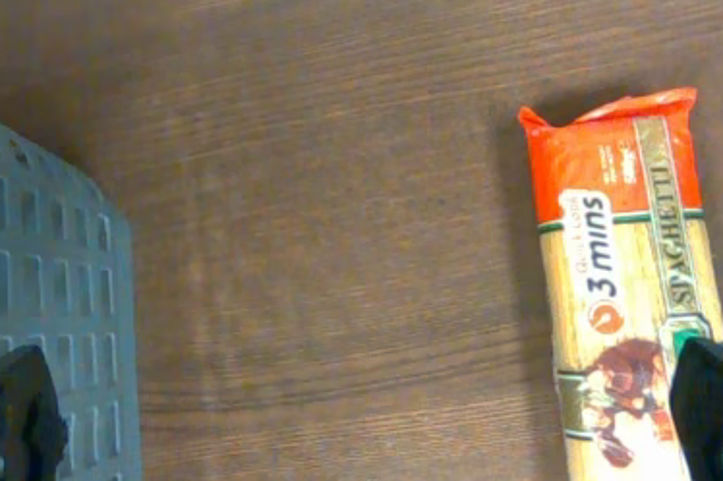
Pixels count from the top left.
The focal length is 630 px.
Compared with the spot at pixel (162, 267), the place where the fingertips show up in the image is lower.
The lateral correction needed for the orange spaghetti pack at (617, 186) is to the right.
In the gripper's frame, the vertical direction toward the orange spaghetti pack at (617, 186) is down.
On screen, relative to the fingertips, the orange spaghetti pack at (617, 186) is higher.
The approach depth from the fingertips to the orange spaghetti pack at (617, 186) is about 21.4 centimeters.
